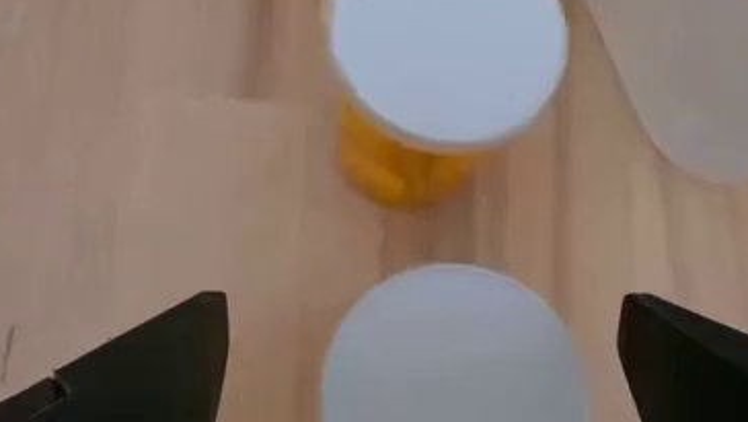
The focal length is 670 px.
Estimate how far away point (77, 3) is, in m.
0.190
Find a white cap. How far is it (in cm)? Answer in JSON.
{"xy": [453, 396], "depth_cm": 10.9}
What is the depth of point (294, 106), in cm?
18.8
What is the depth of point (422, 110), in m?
0.122
